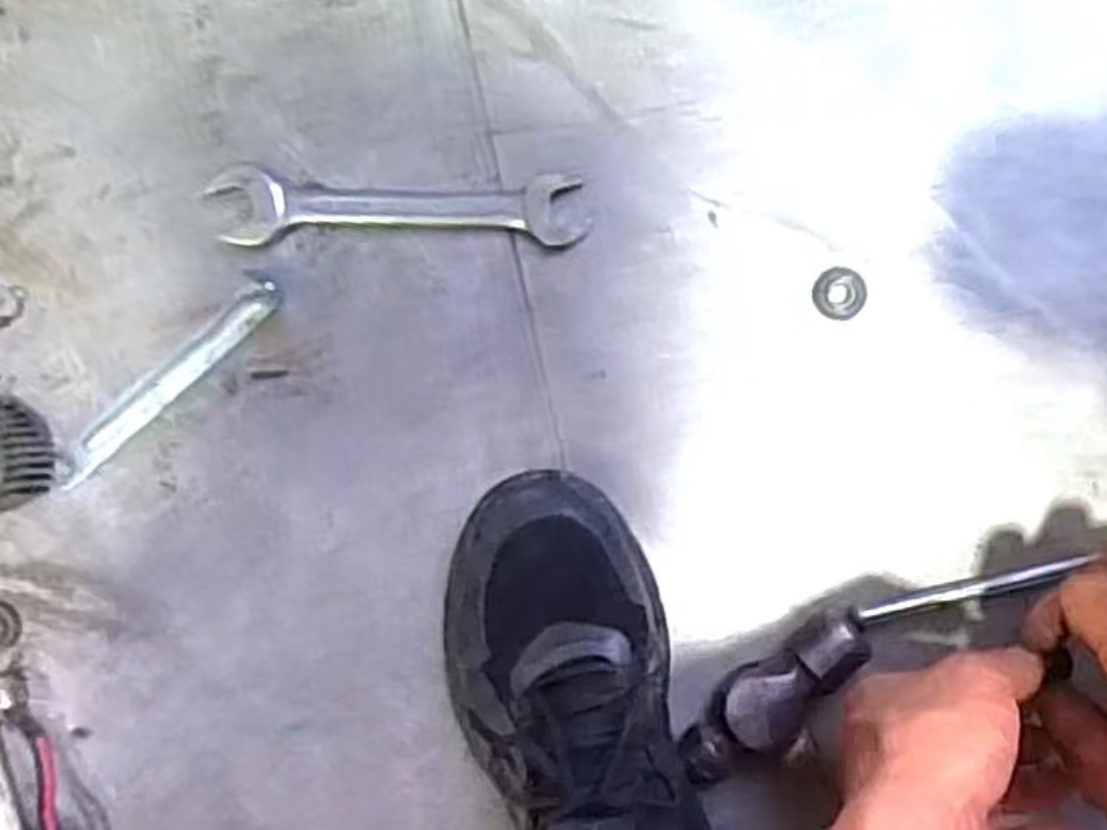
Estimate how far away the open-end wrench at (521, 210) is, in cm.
52.3
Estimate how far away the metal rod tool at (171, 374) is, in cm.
53.1
